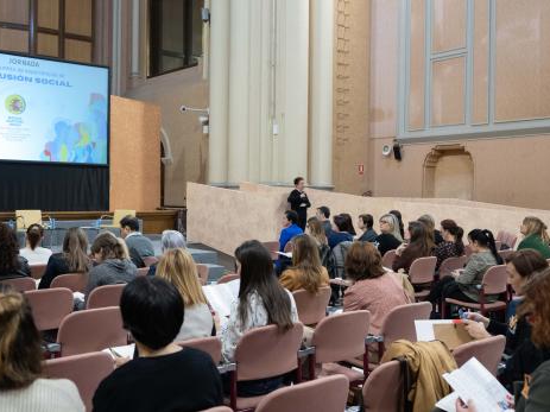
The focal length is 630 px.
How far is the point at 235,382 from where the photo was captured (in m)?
2.97

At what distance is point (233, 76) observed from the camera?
12.9m

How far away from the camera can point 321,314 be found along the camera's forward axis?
4401mm

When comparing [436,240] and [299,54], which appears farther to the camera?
[299,54]

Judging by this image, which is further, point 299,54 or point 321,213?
point 299,54

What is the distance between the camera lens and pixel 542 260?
10.5ft

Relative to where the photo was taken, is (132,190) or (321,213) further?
(132,190)

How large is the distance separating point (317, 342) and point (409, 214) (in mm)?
7535

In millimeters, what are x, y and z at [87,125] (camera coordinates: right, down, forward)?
(-3536, -1522, 11800)

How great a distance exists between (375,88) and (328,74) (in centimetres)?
172

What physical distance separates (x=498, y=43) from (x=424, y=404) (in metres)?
11.0

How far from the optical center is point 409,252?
6.33 metres

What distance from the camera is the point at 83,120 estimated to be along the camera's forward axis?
461 inches

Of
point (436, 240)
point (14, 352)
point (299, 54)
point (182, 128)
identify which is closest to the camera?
point (14, 352)

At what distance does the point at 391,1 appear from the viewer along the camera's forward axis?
13694 millimetres

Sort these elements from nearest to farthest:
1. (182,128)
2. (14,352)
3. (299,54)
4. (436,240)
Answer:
(14,352) → (436,240) → (299,54) → (182,128)

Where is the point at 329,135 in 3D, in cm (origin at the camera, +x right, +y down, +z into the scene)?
(111, -143, 1297)

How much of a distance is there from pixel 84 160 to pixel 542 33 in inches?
340

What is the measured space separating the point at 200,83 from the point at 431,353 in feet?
44.8

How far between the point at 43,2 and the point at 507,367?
58.0ft

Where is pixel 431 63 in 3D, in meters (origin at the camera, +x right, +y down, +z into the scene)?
(3.18, -2.89, 13.02)

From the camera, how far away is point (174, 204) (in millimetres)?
16555

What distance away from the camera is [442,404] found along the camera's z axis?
7.33ft
